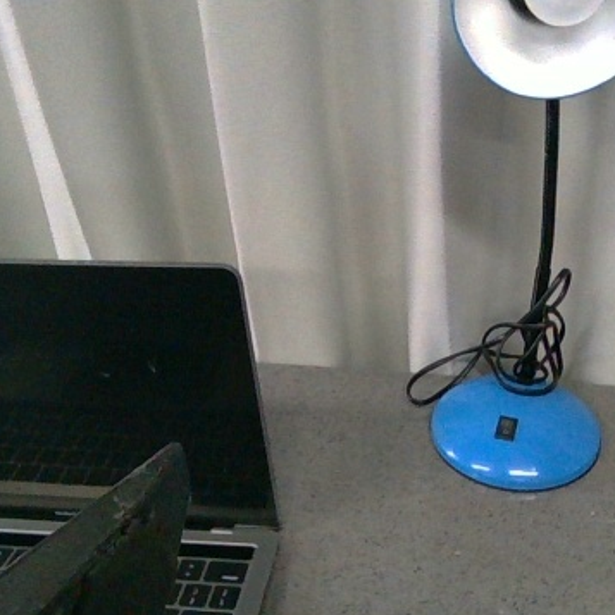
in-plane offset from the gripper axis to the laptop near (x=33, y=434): left by 25.1 centimetres / down by 22.8 centimetres
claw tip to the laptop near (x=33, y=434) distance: 43.4 centimetres
